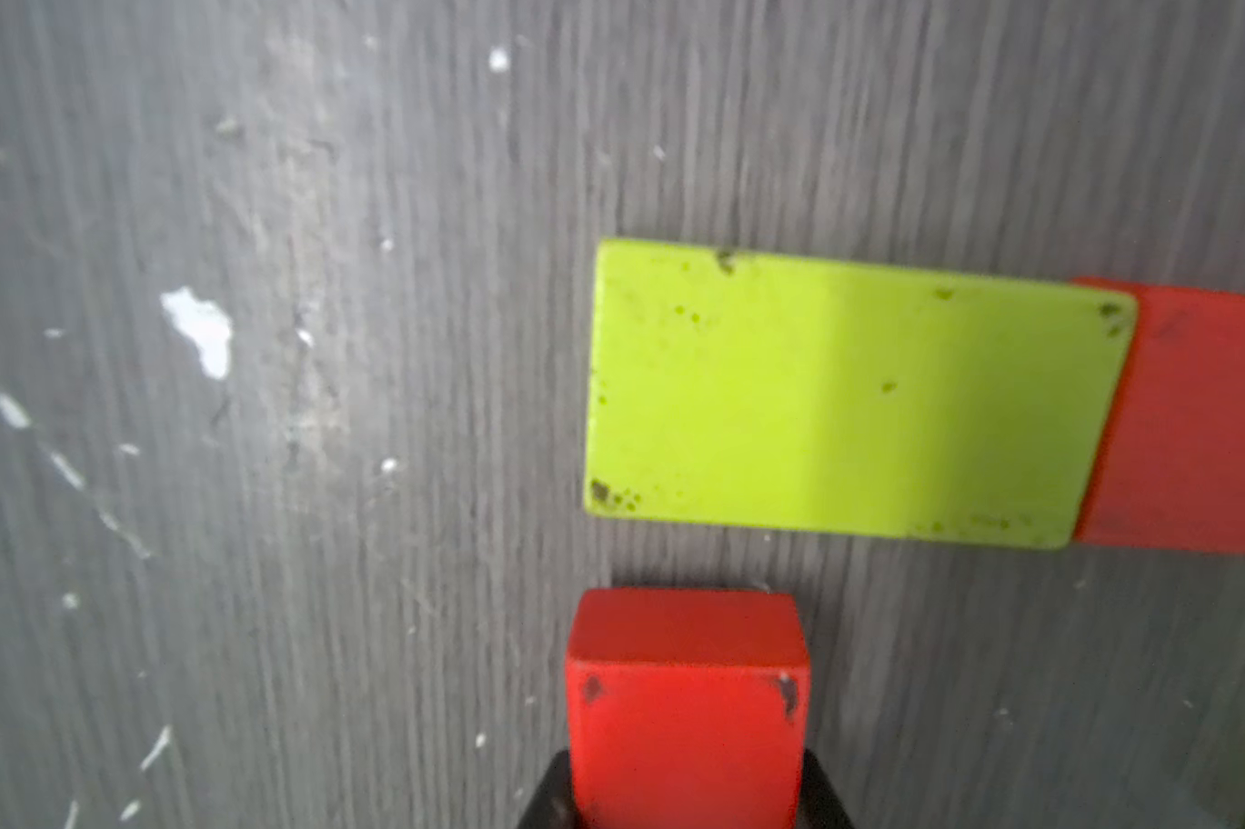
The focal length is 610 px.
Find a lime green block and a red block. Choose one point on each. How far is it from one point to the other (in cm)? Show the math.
Lime green block: pixel (853, 394), depth ≈ 6.8 cm
Red block: pixel (687, 682), depth ≈ 7.1 cm
Gap across the image ≈ 3.6 cm
Depth gap = 7.1 - 6.8 = 0.3 cm
Total distance = √(gap across the image² + depth gap²) = √(3.6² + 0.3²) = 3.6 cm
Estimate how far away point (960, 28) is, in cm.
7.3
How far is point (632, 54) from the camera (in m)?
0.073
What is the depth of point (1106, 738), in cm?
10.0
